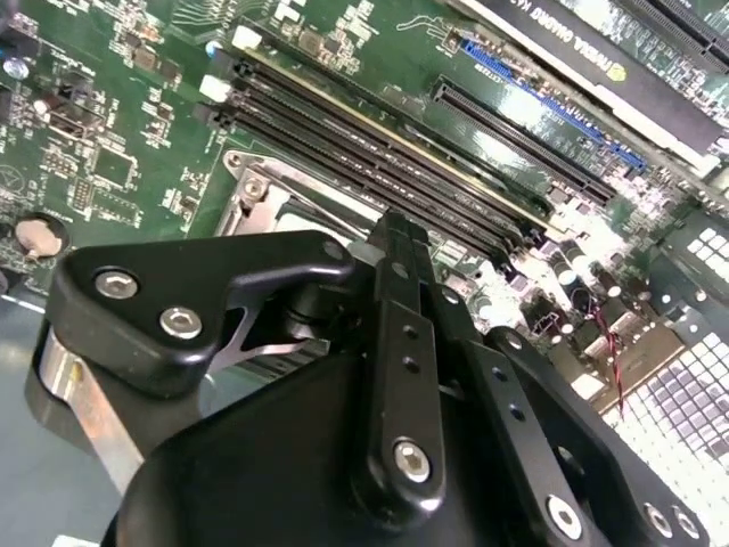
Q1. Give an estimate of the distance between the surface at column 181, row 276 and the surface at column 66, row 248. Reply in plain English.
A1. approx 17.6 centimeters

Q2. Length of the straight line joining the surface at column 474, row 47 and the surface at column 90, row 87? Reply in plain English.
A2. Just about 14.9 centimeters.

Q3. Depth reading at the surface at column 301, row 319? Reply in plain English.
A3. I'd say 10.8 centimeters.

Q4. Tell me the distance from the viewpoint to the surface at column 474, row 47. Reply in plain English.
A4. Roughly 15.7 centimeters from the viewpoint.

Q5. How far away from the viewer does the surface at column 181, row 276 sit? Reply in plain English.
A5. 8.1 centimeters, roughly.

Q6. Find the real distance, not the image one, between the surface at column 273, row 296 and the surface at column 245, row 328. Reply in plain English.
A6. About 1.2 centimeters.

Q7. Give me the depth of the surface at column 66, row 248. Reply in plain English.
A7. That's 21.8 centimeters.

